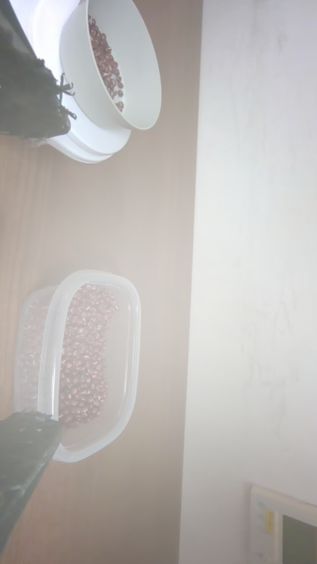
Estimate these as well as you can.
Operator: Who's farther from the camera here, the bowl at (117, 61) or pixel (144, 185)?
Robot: Pixel (144, 185)
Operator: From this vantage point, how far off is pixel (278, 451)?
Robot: 525 millimetres
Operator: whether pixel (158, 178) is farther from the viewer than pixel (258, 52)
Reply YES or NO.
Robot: NO
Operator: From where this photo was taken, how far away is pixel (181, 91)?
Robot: 576 millimetres
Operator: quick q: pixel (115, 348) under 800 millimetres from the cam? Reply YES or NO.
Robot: YES
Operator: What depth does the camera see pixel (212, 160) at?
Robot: 633 millimetres
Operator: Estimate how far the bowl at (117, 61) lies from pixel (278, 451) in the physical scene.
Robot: 654 millimetres
